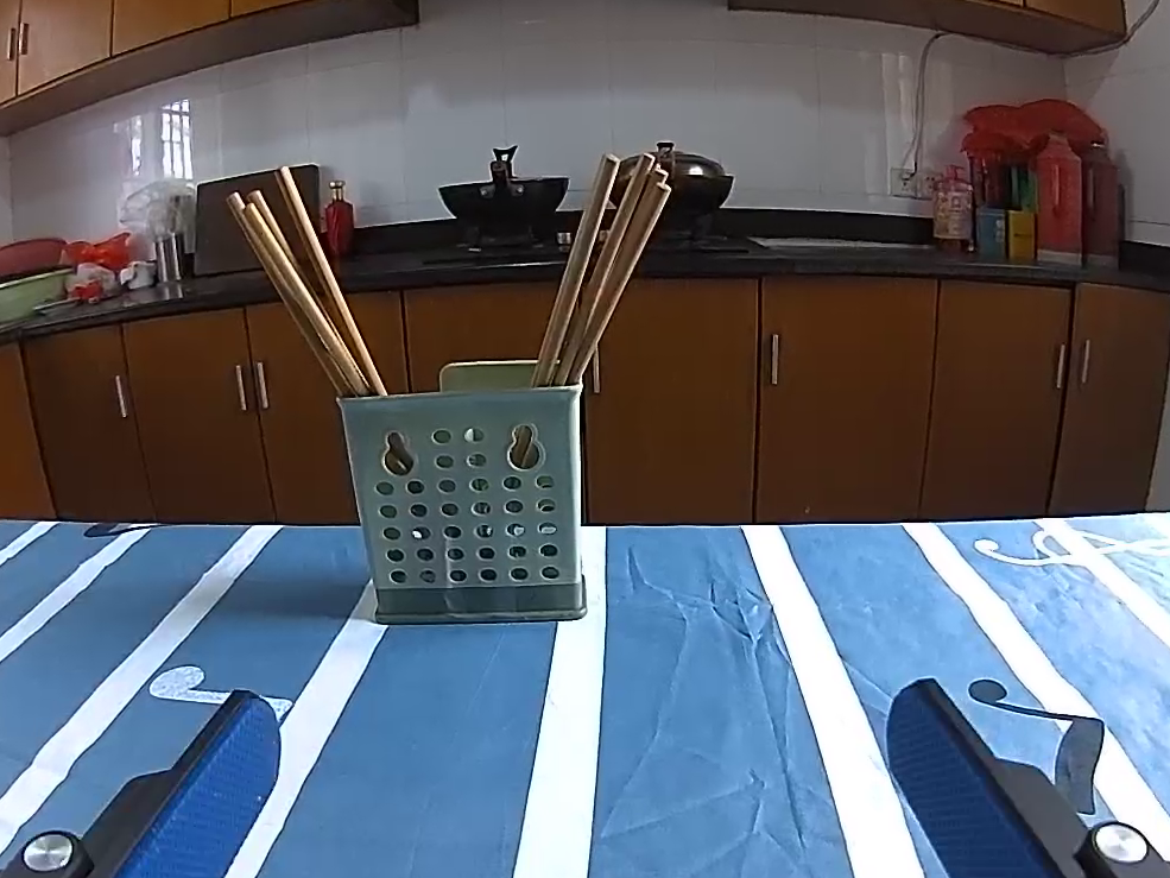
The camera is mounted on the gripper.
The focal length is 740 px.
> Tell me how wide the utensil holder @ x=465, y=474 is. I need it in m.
I'd say 0.129 m.
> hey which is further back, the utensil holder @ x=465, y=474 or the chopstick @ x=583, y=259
The utensil holder is further.
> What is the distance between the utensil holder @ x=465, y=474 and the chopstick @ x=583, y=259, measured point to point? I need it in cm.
About 13.6 cm apart.
